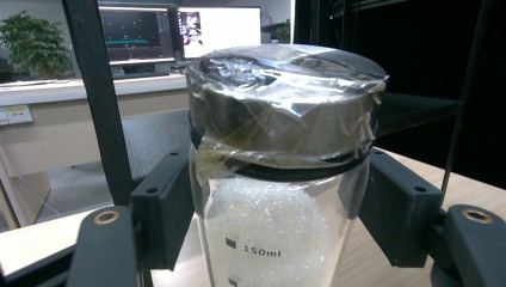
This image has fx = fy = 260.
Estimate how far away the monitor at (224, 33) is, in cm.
169.3
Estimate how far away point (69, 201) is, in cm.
150.9
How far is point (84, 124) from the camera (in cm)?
120.8
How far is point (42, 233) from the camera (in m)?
0.344
